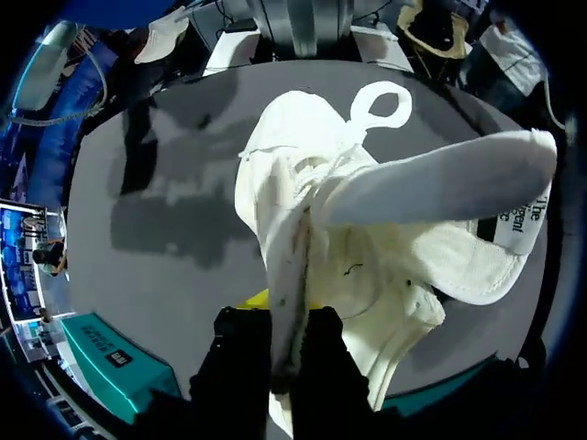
**Question:** How far from the camera would you say the spot at pixel (x=134, y=152) is?
**Answer:** 12.3 inches

**Question:** From the viewpoint of this shot, is the spot at pixel (x=179, y=112) under 17 inches away?
**Answer:** Yes

**Question:** Distance, the spot at pixel (x=128, y=286) to the spot at pixel (x=180, y=321)?
**Answer:** 6.0 inches

**Question:** Guess how far the spot at pixel (x=207, y=136) is from the lens.
**Answer:** 11.1 inches

**Question:** Any idea how far the spot at pixel (x=207, y=136) is from the spot at pixel (x=179, y=112)?
**Answer:** 4.5 inches

**Question:** How far off is the spot at pixel (x=180, y=321) from whoever took this picture?
**Answer:** 10.4 inches

